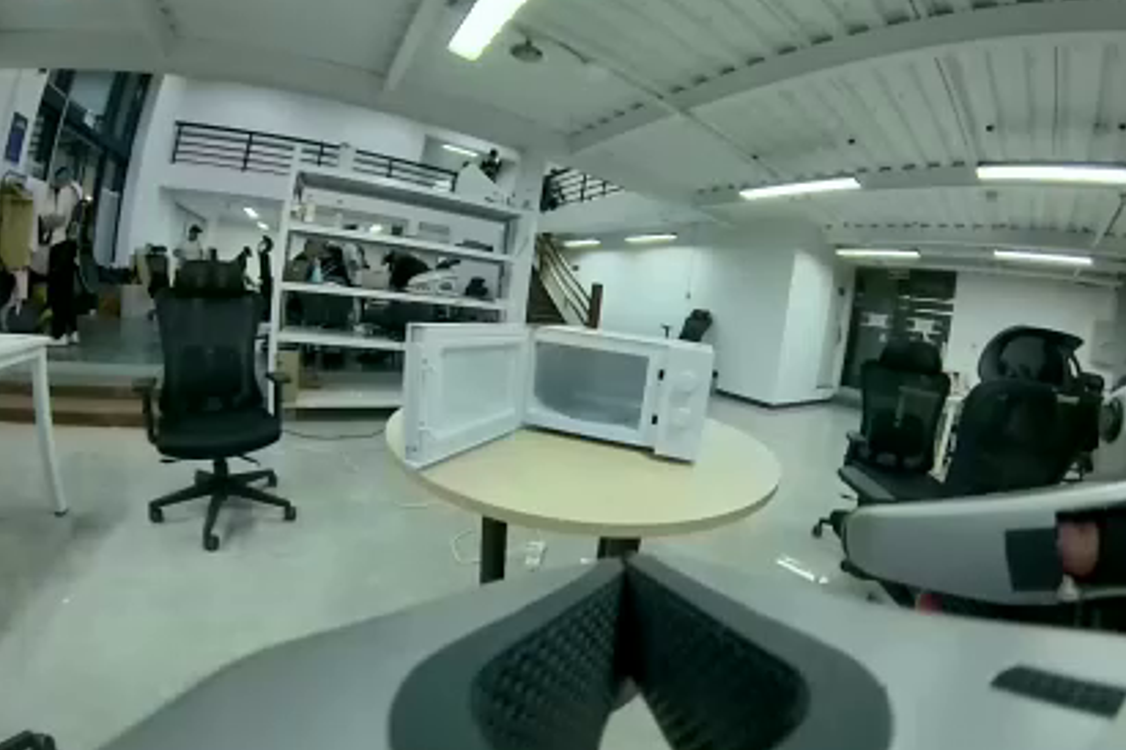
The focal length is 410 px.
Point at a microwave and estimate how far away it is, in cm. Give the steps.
Position in the image: (475, 379)
Opposite edges: (404, 395), (708, 395)
Span in the image = 708 − 404 = 304 px
Physical span ≈ 58.6 cm
Distance from the camera = focal length × physical span / span in the image = 410 × 58.6 / 304 = 79.0 cm
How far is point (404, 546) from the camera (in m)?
1.549
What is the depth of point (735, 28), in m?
2.106
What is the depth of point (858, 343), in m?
5.586
